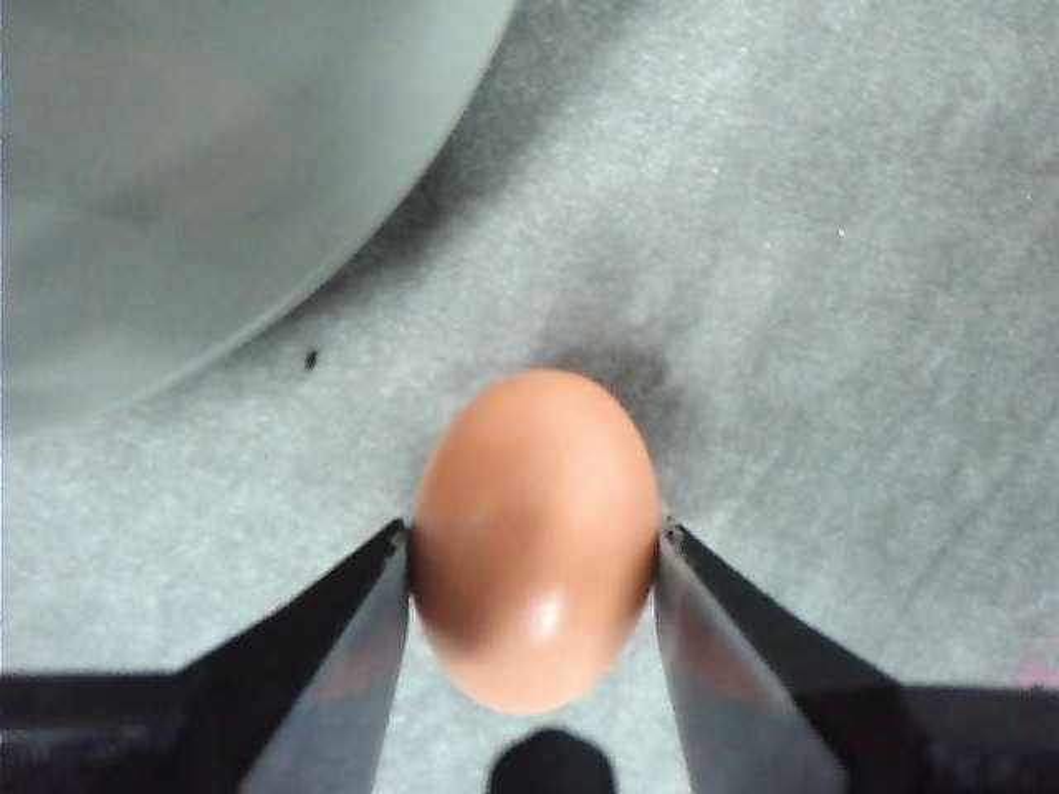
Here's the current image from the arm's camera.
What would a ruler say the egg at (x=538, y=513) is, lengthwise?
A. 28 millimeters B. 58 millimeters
B
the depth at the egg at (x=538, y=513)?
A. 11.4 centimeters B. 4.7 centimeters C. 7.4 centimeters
A
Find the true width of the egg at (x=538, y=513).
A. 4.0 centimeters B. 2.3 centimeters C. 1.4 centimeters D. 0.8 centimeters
A
